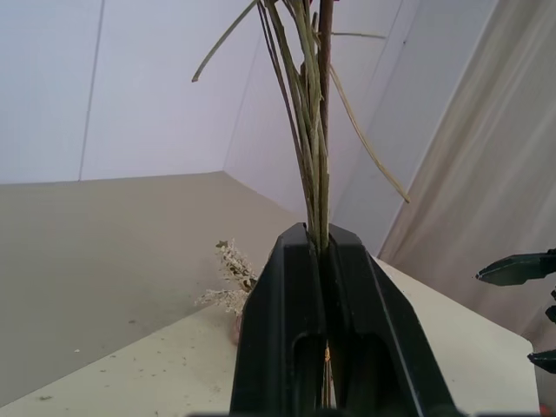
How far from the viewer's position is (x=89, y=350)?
32.8 cm

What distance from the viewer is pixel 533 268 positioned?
0.855 feet

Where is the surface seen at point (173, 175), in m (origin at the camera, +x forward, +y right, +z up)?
(0.848, -0.260, 0.089)

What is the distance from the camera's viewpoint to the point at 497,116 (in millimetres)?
1516

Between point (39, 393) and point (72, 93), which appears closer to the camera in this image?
point (39, 393)

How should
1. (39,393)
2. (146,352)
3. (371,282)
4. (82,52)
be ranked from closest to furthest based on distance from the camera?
1. (371,282)
2. (39,393)
3. (146,352)
4. (82,52)

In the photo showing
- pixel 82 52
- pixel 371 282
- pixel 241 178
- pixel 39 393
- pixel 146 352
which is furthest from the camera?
pixel 241 178

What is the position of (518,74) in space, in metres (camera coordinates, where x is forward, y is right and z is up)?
(1.447, 1.029, 0.589)

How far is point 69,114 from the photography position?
579mm

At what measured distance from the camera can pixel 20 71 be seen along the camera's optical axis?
1.631 ft

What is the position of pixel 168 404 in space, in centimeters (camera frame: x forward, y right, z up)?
(30.3, -9.9, -17.3)

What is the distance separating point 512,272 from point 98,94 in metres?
0.658

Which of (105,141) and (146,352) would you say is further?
(105,141)

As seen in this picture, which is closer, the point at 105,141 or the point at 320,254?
the point at 320,254

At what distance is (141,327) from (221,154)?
0.639 m

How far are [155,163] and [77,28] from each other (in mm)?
307

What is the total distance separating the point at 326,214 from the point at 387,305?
0.086 ft

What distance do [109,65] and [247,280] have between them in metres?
0.471

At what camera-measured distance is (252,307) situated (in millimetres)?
66

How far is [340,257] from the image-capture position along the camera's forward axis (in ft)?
0.242

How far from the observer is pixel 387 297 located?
67 mm

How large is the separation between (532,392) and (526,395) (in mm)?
25

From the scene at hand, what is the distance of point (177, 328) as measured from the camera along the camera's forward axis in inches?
15.44
